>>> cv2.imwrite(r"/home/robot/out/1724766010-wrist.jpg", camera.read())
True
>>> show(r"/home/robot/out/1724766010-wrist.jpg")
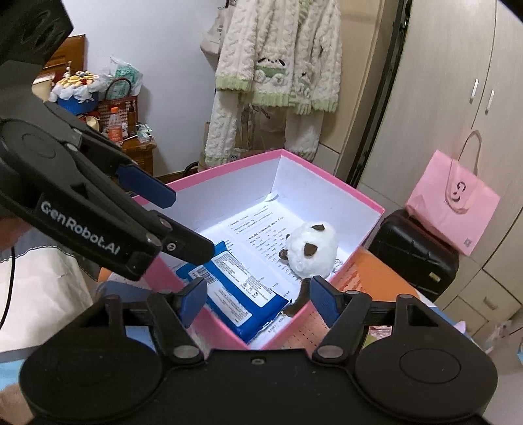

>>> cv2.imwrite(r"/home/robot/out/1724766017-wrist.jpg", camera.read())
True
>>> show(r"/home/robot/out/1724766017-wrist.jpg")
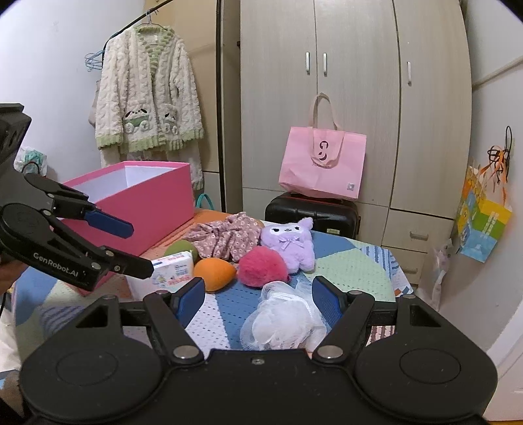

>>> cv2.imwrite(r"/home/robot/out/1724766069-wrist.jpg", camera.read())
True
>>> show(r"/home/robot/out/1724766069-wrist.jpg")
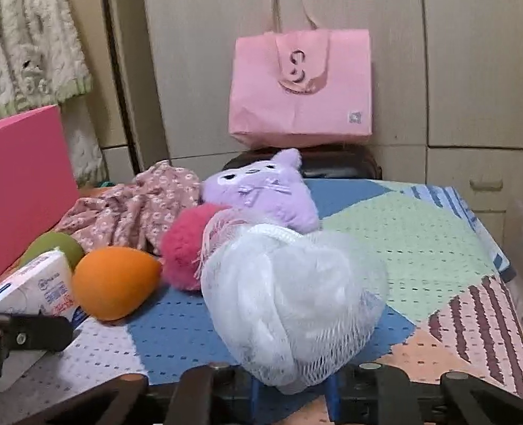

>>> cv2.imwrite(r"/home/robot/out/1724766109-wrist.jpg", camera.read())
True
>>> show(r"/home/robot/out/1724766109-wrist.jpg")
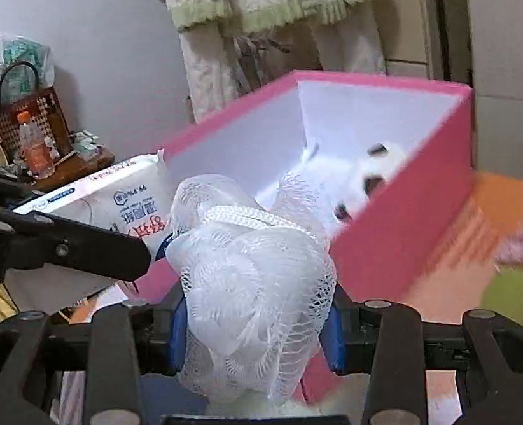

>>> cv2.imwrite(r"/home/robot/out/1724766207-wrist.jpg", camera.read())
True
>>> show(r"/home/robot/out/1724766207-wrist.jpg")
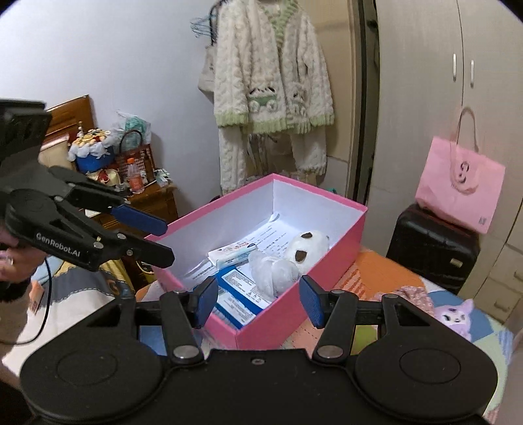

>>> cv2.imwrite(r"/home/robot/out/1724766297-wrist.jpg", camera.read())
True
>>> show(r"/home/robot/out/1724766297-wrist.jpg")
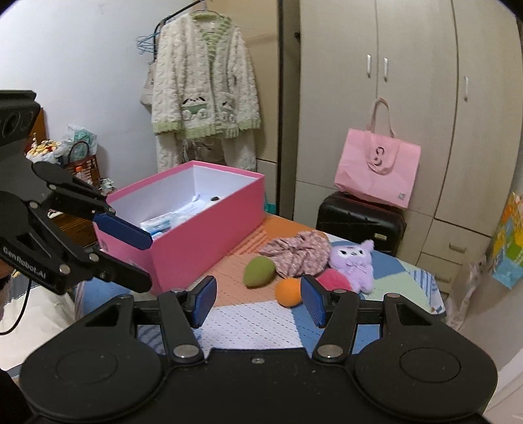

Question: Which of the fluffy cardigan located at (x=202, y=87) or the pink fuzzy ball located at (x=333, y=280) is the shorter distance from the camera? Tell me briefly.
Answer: Pretty sure it's the pink fuzzy ball.

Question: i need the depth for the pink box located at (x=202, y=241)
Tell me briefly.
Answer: 36.7 cm from the camera.

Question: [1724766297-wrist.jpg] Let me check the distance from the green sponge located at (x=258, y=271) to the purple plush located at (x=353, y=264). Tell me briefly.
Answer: That's roughly 15.0 cm.

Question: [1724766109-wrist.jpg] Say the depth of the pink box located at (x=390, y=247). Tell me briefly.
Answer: Looks like 30.5 cm.

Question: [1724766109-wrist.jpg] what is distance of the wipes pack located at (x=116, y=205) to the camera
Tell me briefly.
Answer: Looks like 20.0 cm.

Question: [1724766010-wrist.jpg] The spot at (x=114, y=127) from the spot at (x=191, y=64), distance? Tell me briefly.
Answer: 63.4 cm or so.

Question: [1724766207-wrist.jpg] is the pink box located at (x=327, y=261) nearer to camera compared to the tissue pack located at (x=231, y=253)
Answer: yes

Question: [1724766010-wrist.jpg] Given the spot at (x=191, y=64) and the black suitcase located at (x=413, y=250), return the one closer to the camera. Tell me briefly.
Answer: The black suitcase located at (x=413, y=250) sits closer.

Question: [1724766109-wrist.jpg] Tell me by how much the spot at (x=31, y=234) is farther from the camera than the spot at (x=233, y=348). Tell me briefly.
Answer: Depth difference is 3.5 cm.

